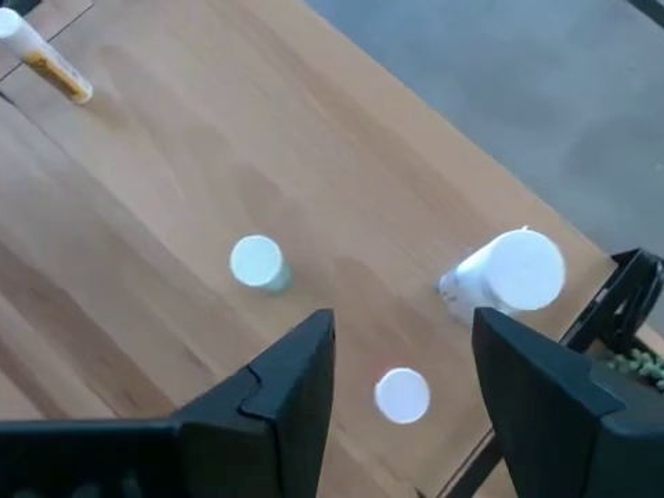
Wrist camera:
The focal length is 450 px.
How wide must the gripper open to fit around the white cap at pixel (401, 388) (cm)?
2.7 cm
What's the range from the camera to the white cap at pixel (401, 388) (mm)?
222 mm
